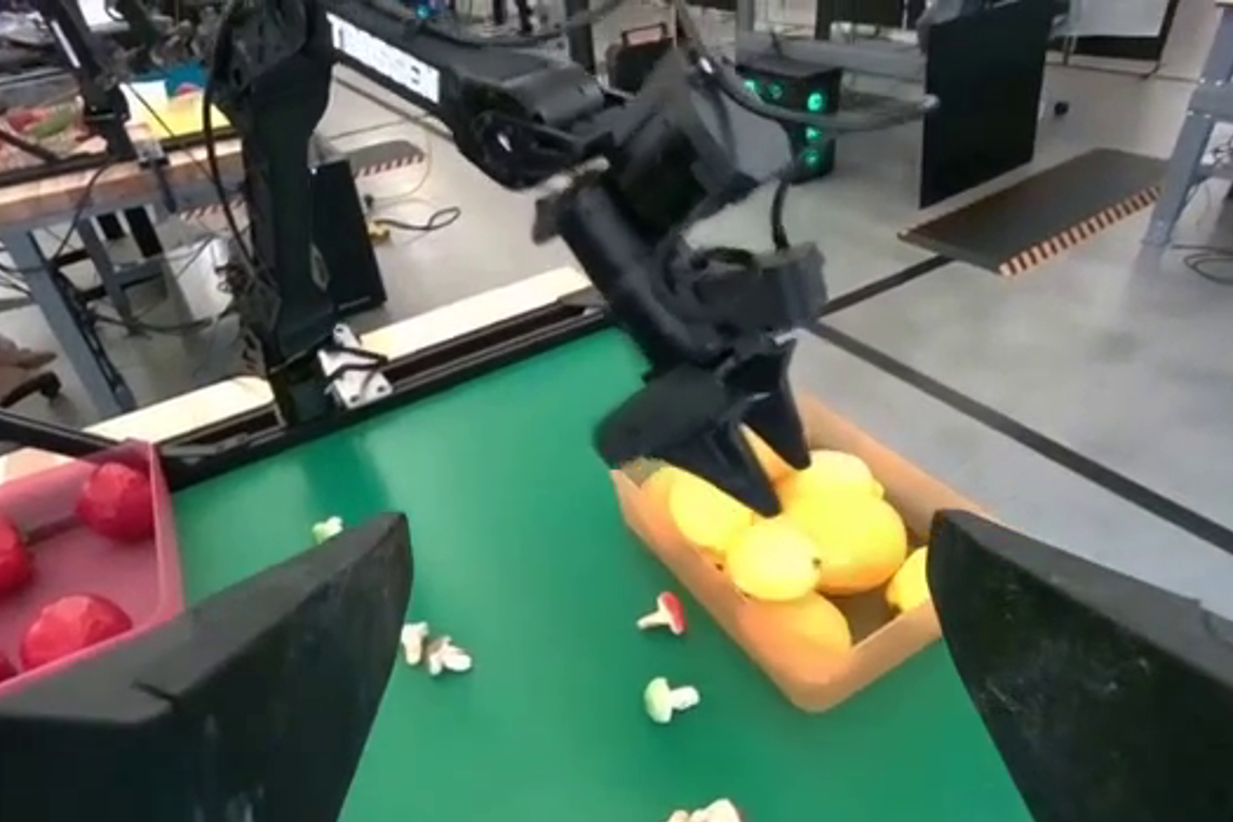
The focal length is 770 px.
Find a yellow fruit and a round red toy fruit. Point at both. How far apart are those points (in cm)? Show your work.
Yellow fruit: at (773, 553), depth ≈ 49.3 cm
Round red toy fruit: at (78, 621), depth ≈ 54.4 cm
Gap across the image ≈ 48.7 cm
Depth gap = 54.4 - 49.3 = 5.1 cm
Straight-line distance = √(gap across the image² + depth gap²) = √(48.7² + 5.1²) = 49.0 cm
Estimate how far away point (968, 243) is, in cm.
296.3
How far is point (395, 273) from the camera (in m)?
3.311
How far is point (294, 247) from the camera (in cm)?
65.6
